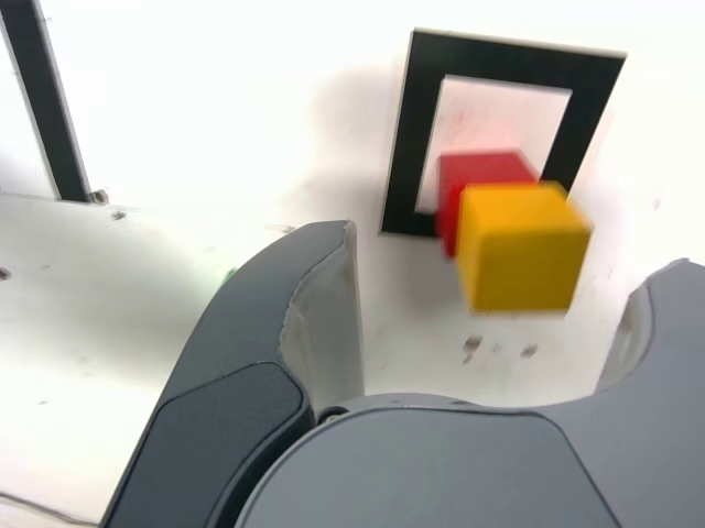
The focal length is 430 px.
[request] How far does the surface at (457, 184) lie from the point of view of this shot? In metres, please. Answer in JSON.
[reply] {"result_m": 0.190}
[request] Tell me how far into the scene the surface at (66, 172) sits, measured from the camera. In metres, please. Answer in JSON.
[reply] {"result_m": 0.241}
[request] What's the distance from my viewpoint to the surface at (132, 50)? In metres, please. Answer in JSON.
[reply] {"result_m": 0.203}
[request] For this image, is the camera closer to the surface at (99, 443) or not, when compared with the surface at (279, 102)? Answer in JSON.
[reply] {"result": false}
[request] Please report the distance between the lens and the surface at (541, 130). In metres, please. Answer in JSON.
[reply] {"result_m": 0.212}
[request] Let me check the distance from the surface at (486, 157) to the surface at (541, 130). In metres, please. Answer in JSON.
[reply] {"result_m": 0.031}
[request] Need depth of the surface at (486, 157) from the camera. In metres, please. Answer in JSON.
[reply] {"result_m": 0.212}
